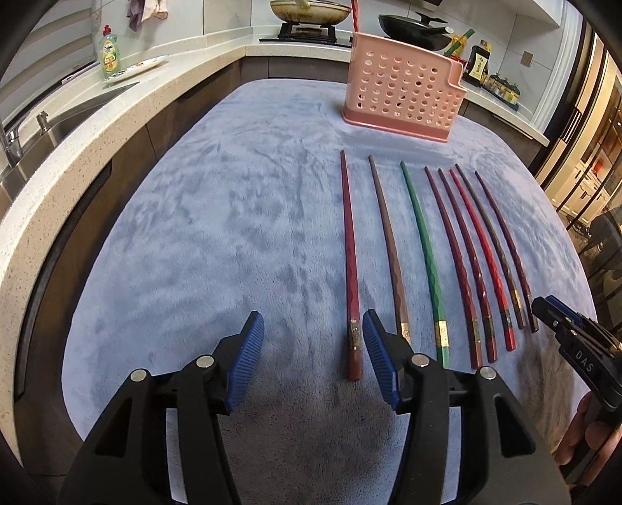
[request] Straight-line distance, the pink holder at (404, 97) to the blue cloth at (233, 233)?
[reply] 299 mm
[request] The pink holder at (404, 97) or the blue cloth at (233, 233), farther from camera?
[reply] the pink holder
[request] Determine the distance from the point at (181, 295) to the point at (164, 294).
[reply] 15 mm
[request] Is the point at (429, 223) at less than 100 mm from the camera? Return a boolean.
[reply] false
